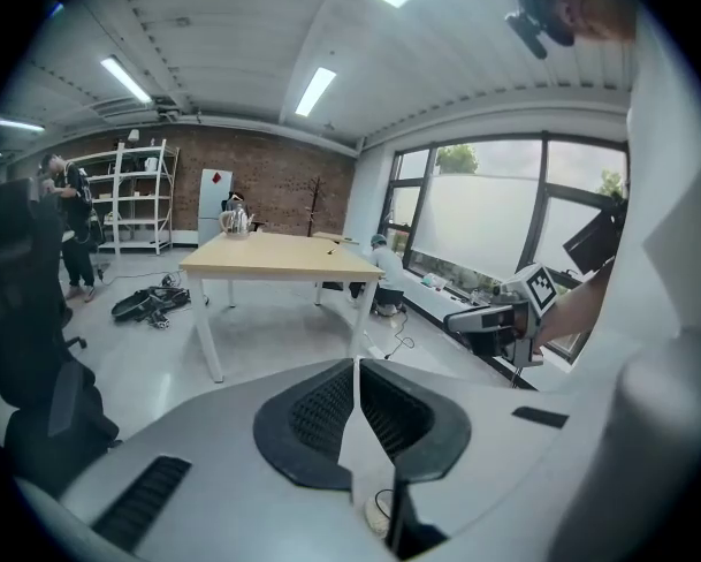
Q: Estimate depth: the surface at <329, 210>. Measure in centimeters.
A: 386.2 cm
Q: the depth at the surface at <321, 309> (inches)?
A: 73.8 in
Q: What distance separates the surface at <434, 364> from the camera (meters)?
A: 1.353 m
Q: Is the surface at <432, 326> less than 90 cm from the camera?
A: No
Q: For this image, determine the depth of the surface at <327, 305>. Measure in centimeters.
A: 197.7 cm
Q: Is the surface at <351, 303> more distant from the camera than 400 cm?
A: No
